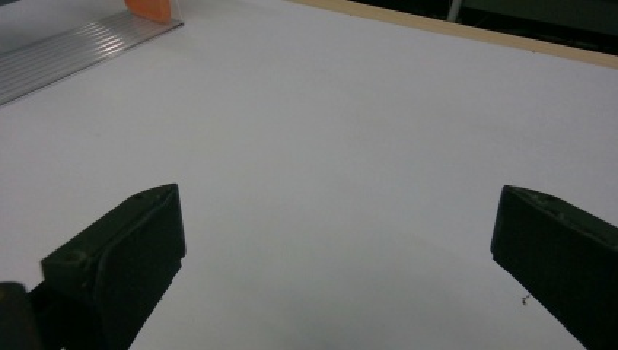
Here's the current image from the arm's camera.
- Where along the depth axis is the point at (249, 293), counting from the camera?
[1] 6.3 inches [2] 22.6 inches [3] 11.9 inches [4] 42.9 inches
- 1
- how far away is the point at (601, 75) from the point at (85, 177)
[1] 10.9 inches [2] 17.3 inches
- 2
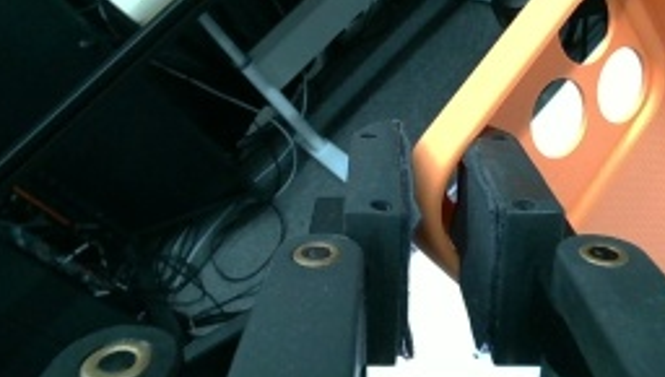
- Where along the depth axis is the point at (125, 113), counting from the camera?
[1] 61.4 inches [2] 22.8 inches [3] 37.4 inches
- 1
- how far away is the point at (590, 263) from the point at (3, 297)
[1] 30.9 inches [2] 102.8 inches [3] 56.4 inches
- 3
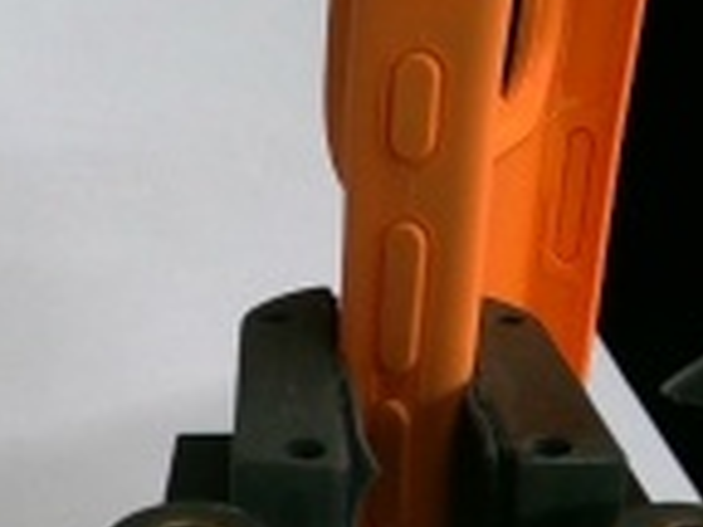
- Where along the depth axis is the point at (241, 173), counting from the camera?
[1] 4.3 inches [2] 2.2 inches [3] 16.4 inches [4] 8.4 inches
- 3
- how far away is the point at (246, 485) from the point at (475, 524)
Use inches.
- 0.8 inches.
